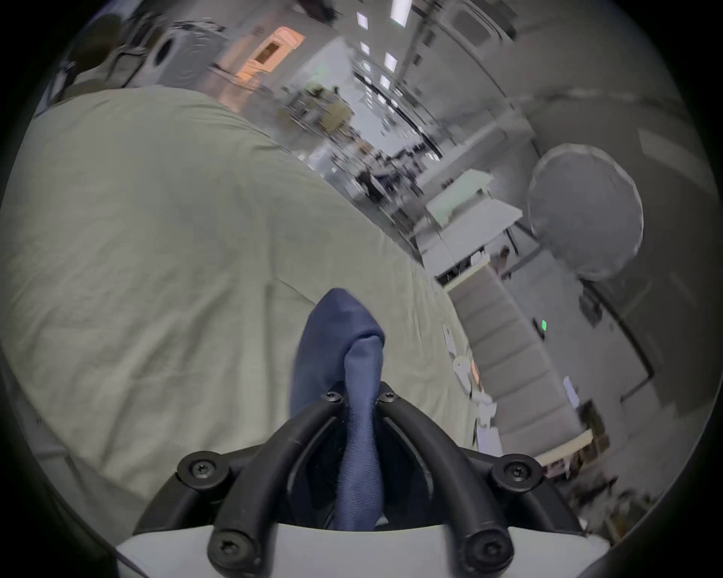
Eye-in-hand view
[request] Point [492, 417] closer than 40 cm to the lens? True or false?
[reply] False
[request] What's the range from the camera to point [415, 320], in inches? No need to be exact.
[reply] 25
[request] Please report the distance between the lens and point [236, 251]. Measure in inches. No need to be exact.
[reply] 12
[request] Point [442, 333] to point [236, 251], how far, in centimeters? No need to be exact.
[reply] 68
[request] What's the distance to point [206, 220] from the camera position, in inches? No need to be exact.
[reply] 12
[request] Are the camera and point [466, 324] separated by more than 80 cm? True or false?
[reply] True
